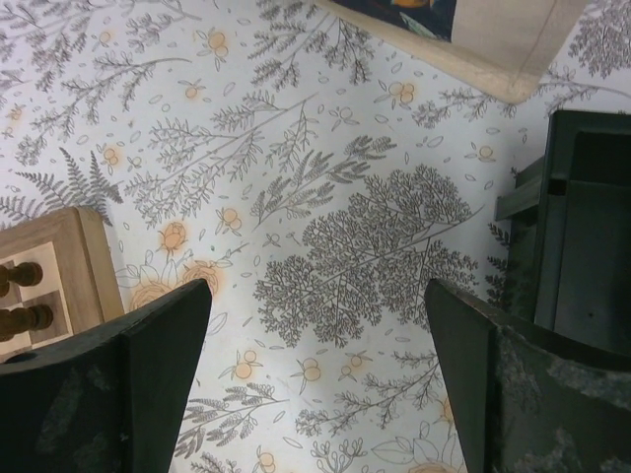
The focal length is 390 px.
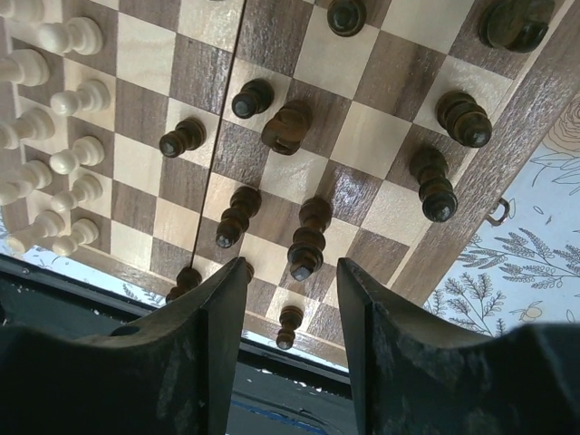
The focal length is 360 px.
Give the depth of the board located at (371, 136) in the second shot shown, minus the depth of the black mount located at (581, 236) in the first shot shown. -63 mm
